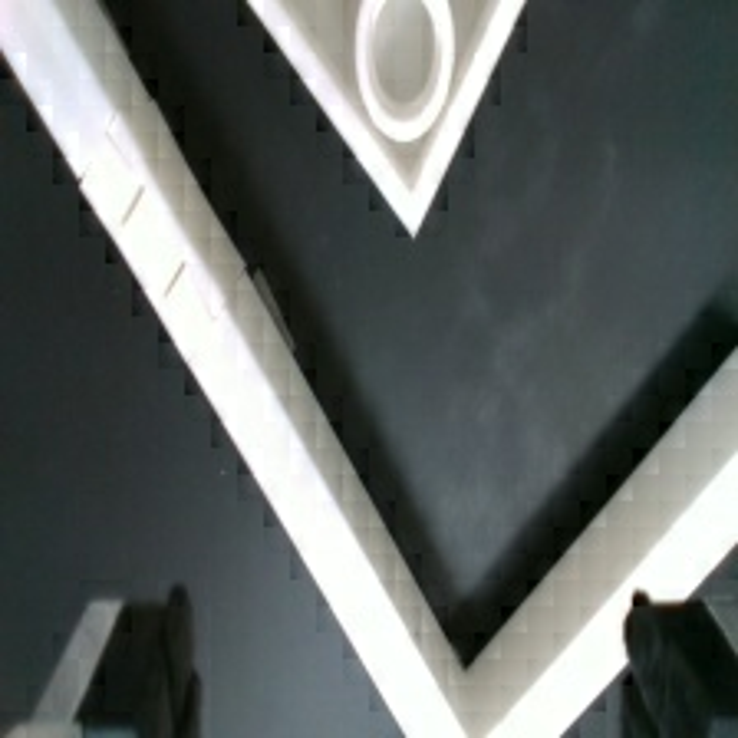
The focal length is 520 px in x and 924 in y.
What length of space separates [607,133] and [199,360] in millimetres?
165

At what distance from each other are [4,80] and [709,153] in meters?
0.278

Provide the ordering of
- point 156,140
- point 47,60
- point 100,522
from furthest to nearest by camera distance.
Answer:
point 100,522 → point 156,140 → point 47,60

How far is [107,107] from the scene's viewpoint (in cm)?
17.9

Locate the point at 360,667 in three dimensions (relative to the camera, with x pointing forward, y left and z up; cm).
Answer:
(25.5, 0.7, -8.4)

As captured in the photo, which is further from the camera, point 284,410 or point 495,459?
point 495,459

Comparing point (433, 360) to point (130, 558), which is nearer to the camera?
point (433, 360)

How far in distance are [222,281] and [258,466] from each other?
0.139 ft

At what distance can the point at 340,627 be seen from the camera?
251mm

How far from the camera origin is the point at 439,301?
0.217 m

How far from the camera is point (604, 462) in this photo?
23.0 cm

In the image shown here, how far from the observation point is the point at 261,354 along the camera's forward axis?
7.93 inches

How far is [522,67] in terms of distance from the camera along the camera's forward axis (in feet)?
0.658

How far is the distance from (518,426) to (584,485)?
0.114 ft

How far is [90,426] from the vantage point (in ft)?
0.764

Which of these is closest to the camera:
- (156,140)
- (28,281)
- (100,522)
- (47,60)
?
(47,60)

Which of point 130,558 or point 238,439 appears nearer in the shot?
point 238,439

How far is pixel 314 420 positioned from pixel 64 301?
110 millimetres

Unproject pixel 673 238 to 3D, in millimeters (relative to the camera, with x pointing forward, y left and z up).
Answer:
(212, -121, 28)

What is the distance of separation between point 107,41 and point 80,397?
90 millimetres

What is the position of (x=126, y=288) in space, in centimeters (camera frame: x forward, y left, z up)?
(22.1, 10.5, 1.8)

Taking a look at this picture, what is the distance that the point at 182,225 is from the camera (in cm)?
18.9

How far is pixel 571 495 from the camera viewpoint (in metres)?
0.233
